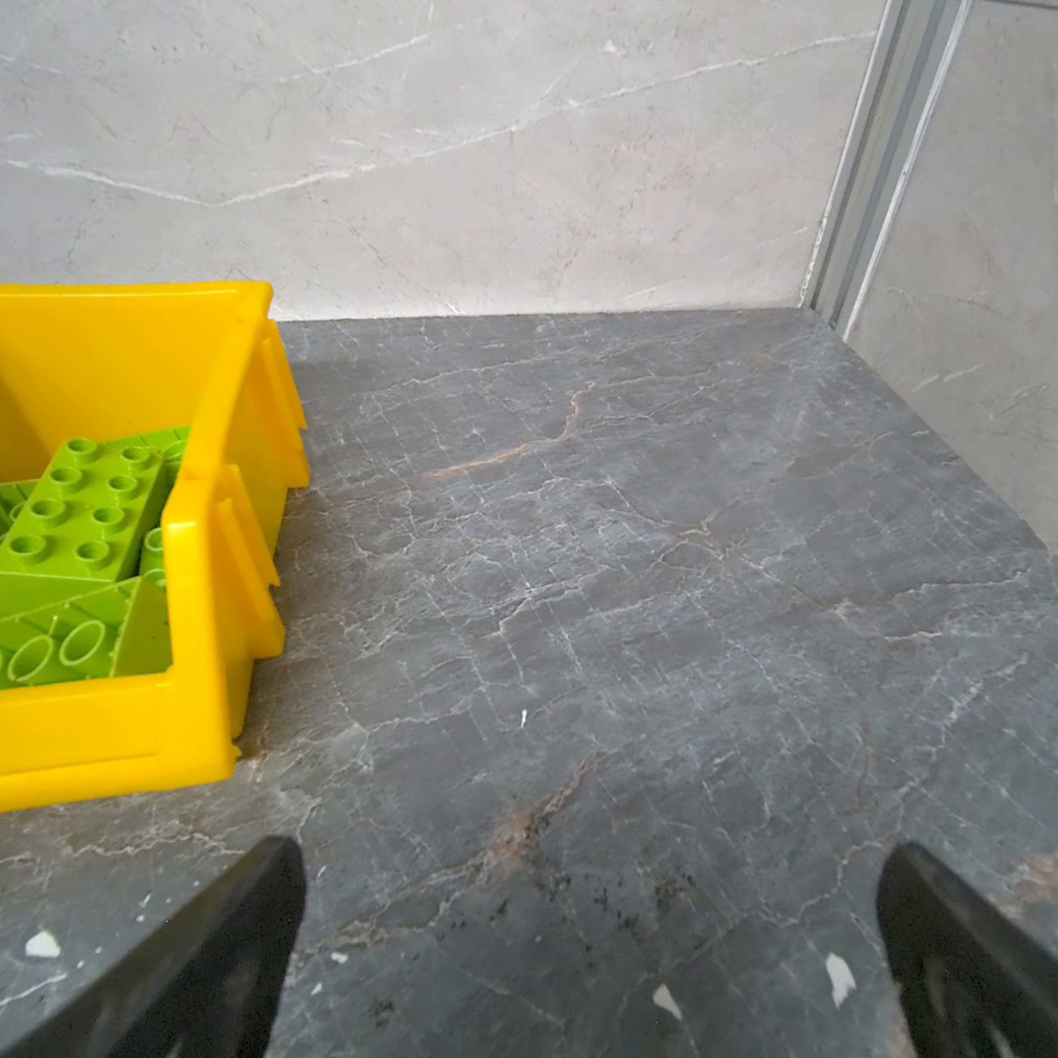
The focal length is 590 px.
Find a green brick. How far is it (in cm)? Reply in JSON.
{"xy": [68, 548], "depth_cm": 19.5}
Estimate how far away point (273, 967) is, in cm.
8.6
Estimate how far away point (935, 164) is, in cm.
39.8
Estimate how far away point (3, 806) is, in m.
0.150
